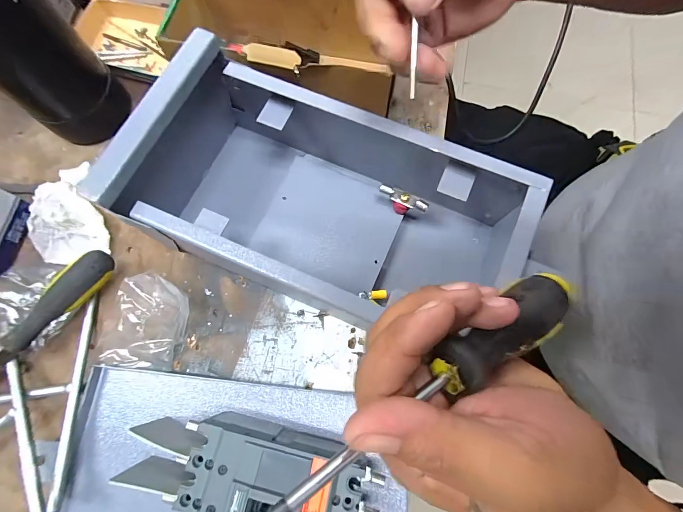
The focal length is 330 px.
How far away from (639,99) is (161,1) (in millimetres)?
1400

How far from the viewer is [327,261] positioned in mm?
316

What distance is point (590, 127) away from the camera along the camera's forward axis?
118.4cm

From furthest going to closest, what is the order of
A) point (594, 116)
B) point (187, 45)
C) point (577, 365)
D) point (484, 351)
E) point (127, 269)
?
point (594, 116)
point (127, 269)
point (577, 365)
point (187, 45)
point (484, 351)

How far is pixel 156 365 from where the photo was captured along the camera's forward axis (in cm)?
31.2

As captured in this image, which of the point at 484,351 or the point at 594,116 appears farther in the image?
the point at 594,116

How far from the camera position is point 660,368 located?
0.221 meters

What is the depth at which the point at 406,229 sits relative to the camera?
33.4 cm

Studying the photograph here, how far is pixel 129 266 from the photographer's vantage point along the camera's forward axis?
34.2 cm

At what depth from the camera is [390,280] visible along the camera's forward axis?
0.310 m

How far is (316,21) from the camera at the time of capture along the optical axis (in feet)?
1.184

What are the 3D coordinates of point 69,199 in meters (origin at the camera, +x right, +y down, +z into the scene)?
(-0.272, -0.057, 0.332)

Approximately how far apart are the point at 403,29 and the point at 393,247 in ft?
0.606

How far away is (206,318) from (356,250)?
0.528 feet

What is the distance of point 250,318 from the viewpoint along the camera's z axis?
32.3cm

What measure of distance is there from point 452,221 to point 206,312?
0.871 ft

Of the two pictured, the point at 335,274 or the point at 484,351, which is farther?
the point at 335,274

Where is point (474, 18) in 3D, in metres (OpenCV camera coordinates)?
(0.087, -0.156, 0.217)

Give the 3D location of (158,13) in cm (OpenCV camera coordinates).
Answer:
(-22.1, -29.4, 40.1)

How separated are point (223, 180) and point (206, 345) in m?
0.174

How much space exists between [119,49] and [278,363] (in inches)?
16.76

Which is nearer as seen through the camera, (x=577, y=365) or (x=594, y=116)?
(x=577, y=365)

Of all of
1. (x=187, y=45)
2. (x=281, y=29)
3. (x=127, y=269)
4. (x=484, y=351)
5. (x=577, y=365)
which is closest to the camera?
(x=484, y=351)
